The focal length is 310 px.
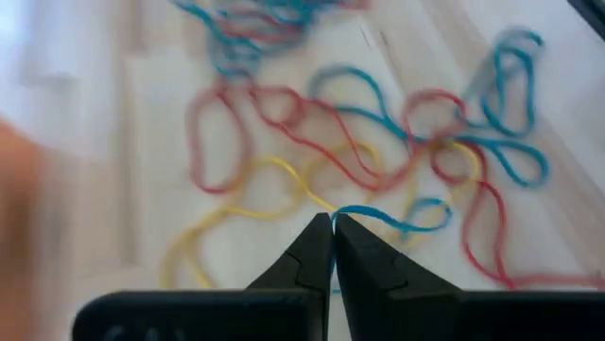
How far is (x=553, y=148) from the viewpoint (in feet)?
0.577

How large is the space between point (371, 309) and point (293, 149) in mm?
132

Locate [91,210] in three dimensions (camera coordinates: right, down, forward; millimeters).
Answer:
(-129, 23, 183)

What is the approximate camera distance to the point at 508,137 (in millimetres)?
180

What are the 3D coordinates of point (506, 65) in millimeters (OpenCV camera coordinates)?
(132, -71, 199)

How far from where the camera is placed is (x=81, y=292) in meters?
0.165

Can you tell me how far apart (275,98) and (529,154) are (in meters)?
0.157

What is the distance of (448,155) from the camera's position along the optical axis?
178 millimetres

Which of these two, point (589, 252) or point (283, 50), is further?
point (283, 50)

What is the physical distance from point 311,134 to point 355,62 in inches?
2.49

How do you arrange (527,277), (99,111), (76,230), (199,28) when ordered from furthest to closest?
(199,28)
(99,111)
(76,230)
(527,277)

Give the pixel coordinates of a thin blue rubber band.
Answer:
[398,220]

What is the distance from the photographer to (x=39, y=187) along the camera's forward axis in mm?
192

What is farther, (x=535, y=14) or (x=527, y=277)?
(x=535, y=14)

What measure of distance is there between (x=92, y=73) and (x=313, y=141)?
0.176 m

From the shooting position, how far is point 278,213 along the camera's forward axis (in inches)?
6.84

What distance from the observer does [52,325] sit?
0.525 ft

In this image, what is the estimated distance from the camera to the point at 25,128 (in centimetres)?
21.1
